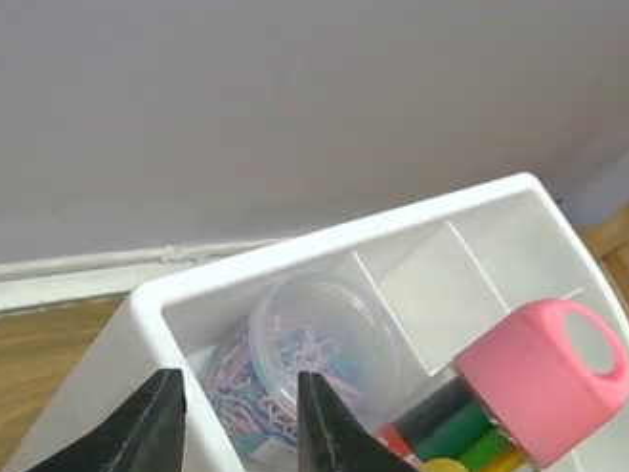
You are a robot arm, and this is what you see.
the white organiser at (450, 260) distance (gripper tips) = 19.6 centimetres
